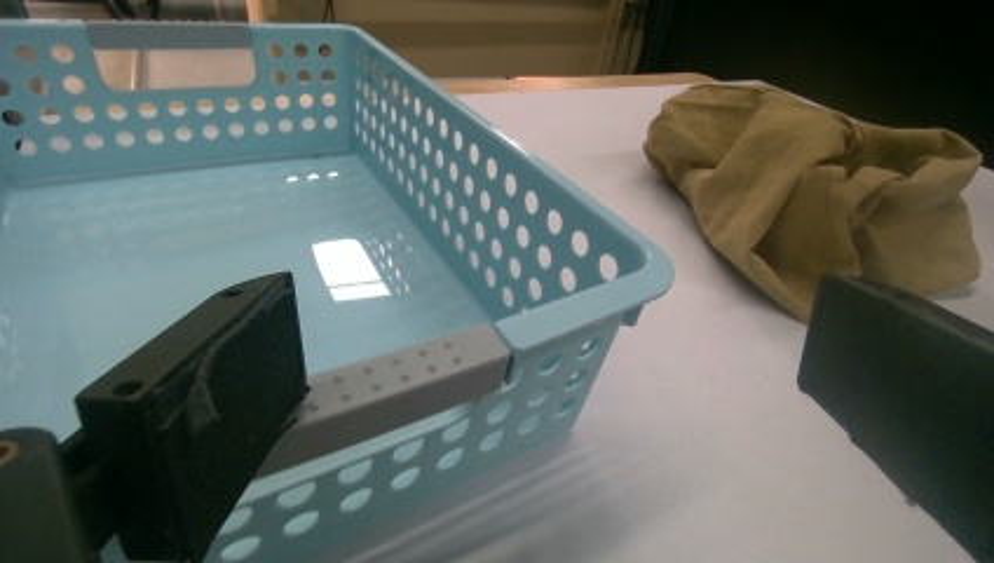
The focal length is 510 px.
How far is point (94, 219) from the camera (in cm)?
27.0
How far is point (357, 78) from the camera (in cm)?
33.3
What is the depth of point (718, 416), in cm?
21.8
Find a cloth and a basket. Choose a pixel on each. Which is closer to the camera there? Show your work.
Cloth: pixel (824, 193), depth ≈ 25.1 cm
Basket: pixel (188, 188), depth ≈ 30.3 cm
Depths: 25.1 < 30.3
Answer: cloth
